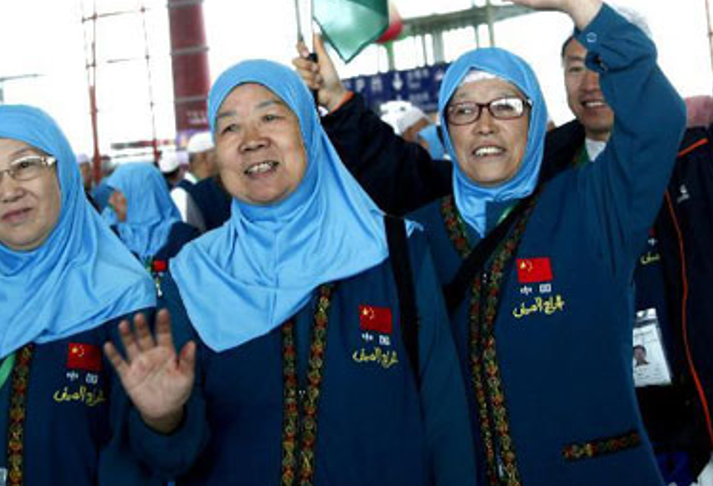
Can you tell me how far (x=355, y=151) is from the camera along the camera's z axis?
3279mm

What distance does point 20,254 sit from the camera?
2265mm

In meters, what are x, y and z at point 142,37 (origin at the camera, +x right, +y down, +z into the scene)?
(-3.17, -3.04, 17.51)

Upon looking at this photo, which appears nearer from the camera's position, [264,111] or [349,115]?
[264,111]

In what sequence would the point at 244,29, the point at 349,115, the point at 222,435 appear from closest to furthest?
the point at 222,435 → the point at 349,115 → the point at 244,29

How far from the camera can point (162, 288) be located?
7.41 feet

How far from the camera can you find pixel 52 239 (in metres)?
2.28

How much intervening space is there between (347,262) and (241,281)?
0.67ft

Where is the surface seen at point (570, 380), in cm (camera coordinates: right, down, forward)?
(39, 25, 225)

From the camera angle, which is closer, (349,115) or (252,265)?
(252,265)

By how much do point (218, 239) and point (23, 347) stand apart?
0.42 m

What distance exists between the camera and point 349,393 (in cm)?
209

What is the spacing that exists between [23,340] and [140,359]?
0.94 feet

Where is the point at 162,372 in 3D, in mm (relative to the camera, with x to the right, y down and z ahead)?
(-323, 217, 2000)

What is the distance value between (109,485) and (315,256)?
542 mm

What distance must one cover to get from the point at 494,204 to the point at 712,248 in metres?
0.63

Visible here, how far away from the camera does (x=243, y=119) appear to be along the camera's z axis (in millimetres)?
2262

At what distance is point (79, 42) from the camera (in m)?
17.7

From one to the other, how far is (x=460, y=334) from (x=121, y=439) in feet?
2.22

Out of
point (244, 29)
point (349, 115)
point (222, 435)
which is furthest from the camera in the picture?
point (244, 29)

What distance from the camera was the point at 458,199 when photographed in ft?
8.22

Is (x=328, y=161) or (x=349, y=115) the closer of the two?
(x=328, y=161)

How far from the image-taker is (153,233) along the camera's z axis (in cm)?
588
